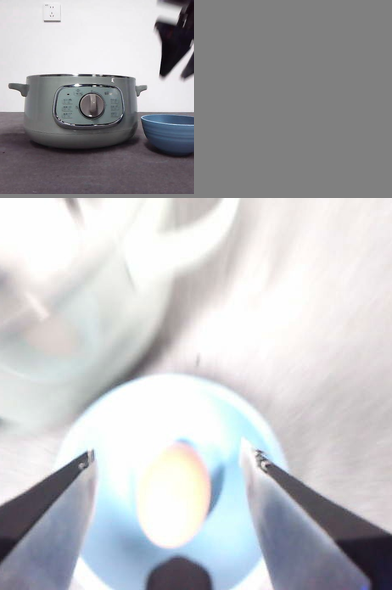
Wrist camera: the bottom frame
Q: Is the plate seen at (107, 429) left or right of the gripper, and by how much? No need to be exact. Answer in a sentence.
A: The off-center distance of the plate seen at (107, 429) from the gripper centerline is 4 centimetres to the left.
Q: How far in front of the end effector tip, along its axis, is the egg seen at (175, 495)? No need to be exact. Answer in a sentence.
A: Projected onto the approach axis, the distance from the fingertips to the egg seen at (175, 495) comes to 6 centimetres.
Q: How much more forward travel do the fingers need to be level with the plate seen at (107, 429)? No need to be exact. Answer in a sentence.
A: In the pointing direction, the distance still to close between the jaws and the plate seen at (107, 429) is 8 centimetres.
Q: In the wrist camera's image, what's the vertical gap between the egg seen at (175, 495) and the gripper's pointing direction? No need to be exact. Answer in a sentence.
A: The vertical component of the egg seen at (175, 495)'s offset from the gripper axis, in the wrist image, is 6 centimetres down.
